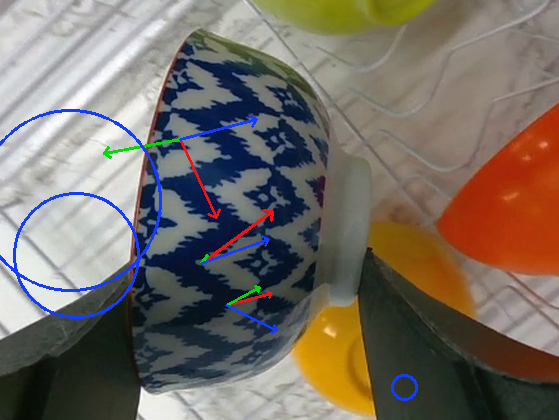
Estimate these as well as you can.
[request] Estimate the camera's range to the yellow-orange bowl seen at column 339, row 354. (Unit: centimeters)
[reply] Around 24.9 centimeters.
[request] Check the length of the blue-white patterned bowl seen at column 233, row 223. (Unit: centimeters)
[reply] Around 9.0 centimeters.
